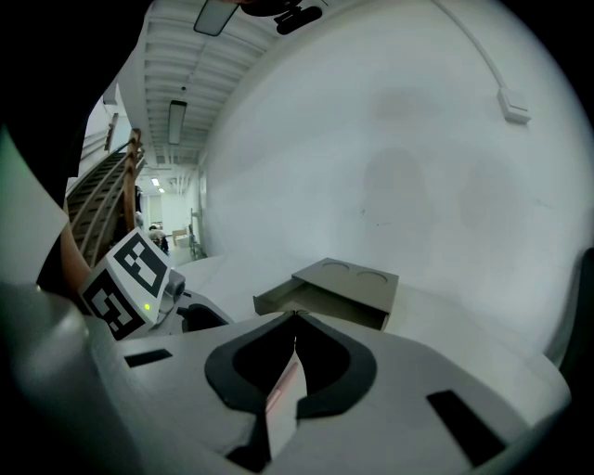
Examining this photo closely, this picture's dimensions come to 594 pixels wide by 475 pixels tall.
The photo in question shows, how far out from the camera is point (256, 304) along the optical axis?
269 mm

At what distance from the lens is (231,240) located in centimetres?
137.8

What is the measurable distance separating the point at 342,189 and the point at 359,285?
348mm

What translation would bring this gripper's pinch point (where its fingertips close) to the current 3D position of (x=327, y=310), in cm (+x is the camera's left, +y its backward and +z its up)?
(-7.0, -17.0, -10.8)

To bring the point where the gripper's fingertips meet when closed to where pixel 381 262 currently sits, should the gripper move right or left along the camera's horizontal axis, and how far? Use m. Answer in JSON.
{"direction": "right", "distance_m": 0.287}

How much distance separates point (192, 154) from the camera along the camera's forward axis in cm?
285.6

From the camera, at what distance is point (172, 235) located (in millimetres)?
3557

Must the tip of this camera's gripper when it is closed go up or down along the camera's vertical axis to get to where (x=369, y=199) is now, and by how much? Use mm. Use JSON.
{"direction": "up", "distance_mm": 171}

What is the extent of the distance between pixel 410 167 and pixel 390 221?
17.6 cm

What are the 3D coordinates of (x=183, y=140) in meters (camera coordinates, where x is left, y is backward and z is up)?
(2.499, -2.185, 2.072)

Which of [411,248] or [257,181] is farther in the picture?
[257,181]

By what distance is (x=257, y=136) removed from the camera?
0.854m

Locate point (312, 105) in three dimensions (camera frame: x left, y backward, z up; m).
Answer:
(-0.068, -0.516, 0.613)

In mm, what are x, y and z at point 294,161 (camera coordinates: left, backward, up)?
(16, -640, 361)

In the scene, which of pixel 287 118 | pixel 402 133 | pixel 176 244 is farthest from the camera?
pixel 176 244

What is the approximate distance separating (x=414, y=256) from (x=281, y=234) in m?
0.621

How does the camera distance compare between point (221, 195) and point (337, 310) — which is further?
point (221, 195)

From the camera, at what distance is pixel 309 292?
0.336 metres

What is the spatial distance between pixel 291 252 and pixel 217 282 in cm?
40.7

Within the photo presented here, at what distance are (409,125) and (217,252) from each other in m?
2.276

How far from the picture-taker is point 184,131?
76.49 inches

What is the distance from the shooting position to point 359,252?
0.475 m

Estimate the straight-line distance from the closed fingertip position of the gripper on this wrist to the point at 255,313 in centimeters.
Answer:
23.4

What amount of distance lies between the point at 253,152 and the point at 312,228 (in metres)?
0.741

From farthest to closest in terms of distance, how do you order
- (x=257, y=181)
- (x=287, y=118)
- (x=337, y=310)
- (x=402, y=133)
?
(x=257, y=181) > (x=287, y=118) > (x=402, y=133) > (x=337, y=310)

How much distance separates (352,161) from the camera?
0.449m

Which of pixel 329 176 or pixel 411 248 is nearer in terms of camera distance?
pixel 411 248
